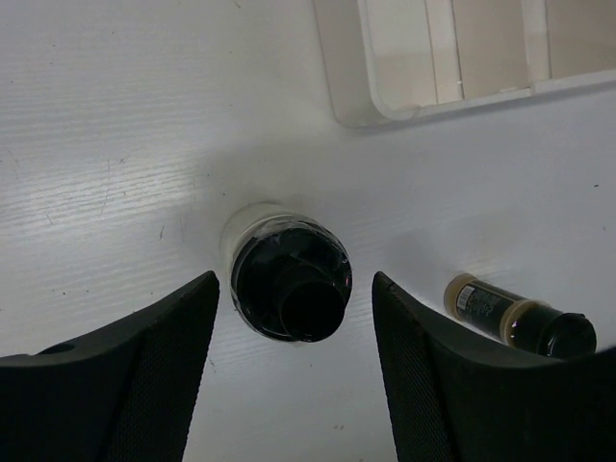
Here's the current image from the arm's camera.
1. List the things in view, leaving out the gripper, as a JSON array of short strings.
["container with a black top", "small dark bottle", "white tray with compartments"]
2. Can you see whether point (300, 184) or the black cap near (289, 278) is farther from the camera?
Point (300, 184)
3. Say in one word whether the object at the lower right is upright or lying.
Lying
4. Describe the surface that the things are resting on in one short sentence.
They are on a plain, pale surface with a faint grain.
